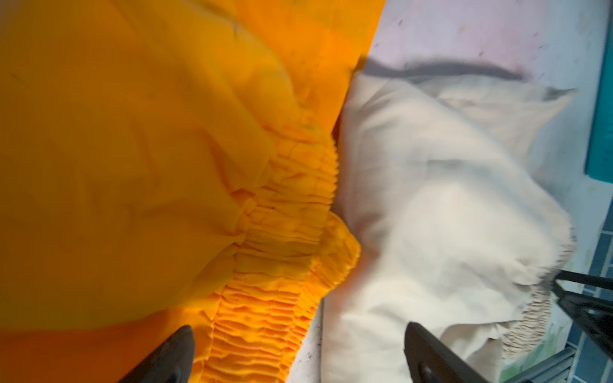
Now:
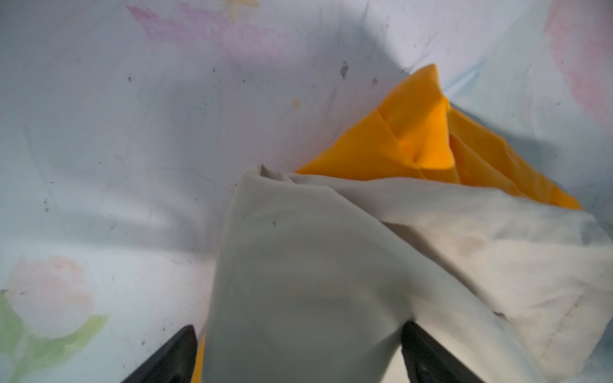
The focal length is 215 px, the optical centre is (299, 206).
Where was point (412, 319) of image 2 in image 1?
moved
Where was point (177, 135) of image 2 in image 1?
out of view
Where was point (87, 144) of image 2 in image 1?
out of view
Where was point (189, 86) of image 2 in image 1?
out of view
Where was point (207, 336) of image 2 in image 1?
moved
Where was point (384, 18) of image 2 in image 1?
out of view
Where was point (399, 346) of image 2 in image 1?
moved
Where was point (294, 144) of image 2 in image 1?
out of view
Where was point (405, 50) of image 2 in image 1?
out of view
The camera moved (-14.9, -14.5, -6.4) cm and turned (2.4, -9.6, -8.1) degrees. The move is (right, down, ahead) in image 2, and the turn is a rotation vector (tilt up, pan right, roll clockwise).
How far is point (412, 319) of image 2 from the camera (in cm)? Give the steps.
Match in image 1: it moved, so can't triangulate
Estimated depth ~ 8.6 cm
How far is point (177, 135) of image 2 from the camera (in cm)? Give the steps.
Match in image 1: out of view, so can't triangulate
Estimated depth ~ 11.6 cm
